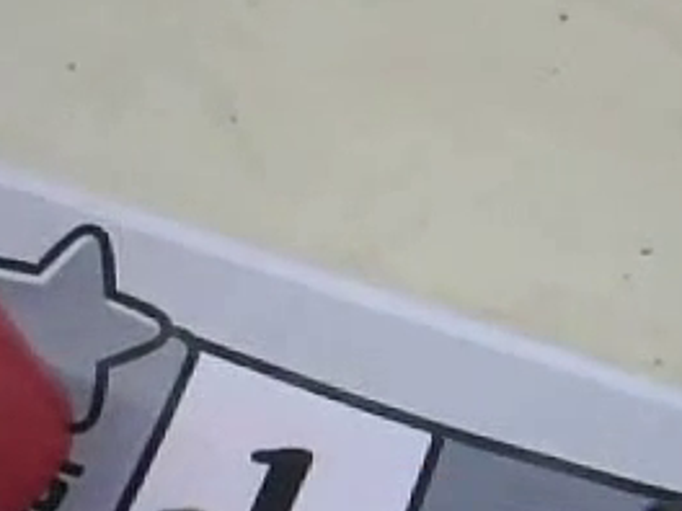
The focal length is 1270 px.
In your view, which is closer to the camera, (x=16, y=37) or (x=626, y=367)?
(x=626, y=367)

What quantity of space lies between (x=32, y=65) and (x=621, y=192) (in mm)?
121

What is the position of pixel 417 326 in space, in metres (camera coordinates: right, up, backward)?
(0.014, -0.013, -0.234)

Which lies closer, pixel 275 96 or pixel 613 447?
pixel 613 447

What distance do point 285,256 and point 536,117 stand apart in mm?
58

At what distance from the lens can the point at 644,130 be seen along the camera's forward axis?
25.1cm

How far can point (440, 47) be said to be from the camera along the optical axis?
0.859 ft

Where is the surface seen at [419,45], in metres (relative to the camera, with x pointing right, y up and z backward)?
(0.016, 0.043, -0.262)

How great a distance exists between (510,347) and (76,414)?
7.9 centimetres

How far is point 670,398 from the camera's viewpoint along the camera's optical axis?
0.742 ft

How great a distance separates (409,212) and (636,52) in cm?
5.9

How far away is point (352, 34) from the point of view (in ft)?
0.866

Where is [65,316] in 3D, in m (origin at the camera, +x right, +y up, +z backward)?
(-0.051, -0.011, -0.238)

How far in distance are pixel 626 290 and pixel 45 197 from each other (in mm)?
113

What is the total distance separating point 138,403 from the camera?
0.230m

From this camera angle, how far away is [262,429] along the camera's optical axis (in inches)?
8.93

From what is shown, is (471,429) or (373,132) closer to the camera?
(471,429)

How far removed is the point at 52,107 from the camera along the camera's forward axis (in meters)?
0.259

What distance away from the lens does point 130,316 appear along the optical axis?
238mm

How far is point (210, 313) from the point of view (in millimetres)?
237

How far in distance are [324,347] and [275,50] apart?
67 mm
